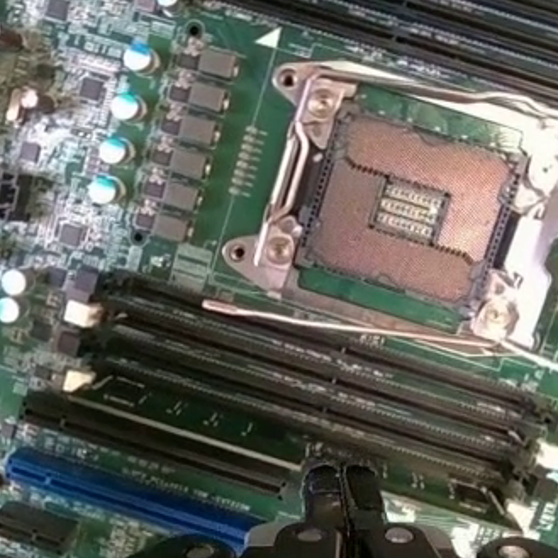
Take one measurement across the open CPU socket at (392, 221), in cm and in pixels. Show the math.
Real size ≈ 7.4 cm
Edge pixels: (373, 324), (418, 86)
Size in the image = √((418 − 373)² + (324 − 86)²) = 242 px
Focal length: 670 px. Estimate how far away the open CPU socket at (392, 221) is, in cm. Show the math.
Distance = focal length × real size ÷ size in the image = 670 × 7.4 ÷ 242 = 20.5 cm
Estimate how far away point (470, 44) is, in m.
0.199
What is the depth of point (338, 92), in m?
0.199
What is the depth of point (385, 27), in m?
0.198
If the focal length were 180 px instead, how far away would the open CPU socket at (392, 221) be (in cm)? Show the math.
Distance = focal length × real size ÷ size in the image = 180 × 7.4 ÷ 242 = 5.5 cm
